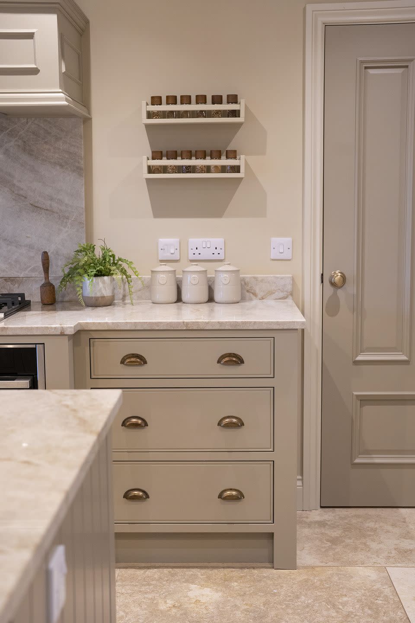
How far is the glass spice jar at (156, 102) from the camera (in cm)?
269.5
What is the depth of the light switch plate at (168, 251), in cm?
288.5
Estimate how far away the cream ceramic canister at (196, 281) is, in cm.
274.8
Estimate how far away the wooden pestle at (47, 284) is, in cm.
278.5
